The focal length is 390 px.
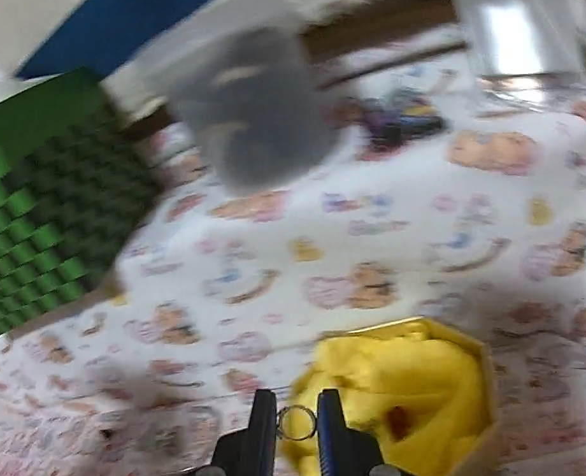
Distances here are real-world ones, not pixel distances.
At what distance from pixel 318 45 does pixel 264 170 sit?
0.137 meters

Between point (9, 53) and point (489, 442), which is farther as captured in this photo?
point (9, 53)

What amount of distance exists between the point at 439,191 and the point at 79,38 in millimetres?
276

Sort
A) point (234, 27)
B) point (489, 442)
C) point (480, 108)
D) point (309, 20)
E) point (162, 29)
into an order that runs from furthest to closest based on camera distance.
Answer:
point (162, 29) → point (309, 20) → point (480, 108) → point (234, 27) → point (489, 442)

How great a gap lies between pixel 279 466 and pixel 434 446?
10.7cm

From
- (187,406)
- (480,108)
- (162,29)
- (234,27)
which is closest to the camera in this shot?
(234,27)

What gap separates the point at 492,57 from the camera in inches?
7.82

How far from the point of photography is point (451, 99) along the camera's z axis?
0.719 ft

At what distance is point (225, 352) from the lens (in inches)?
10.14

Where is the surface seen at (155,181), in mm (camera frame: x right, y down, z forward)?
(-115, -50, 315)

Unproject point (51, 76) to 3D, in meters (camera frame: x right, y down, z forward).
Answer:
(-0.186, -0.135, 0.244)

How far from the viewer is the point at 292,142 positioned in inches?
8.18

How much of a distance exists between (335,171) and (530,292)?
0.138 meters

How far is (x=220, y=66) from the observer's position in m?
0.181

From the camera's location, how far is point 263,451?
0.081m

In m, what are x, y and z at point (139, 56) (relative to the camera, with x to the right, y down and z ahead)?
(-0.083, -0.103, 0.188)

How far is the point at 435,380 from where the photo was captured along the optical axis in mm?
200

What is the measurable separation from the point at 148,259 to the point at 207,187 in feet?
0.224

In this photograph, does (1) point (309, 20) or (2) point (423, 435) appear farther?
(1) point (309, 20)

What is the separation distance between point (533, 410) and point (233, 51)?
255 mm

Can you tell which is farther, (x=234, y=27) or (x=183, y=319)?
(x=183, y=319)

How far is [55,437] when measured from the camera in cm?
33.0

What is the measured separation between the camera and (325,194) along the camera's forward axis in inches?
7.63
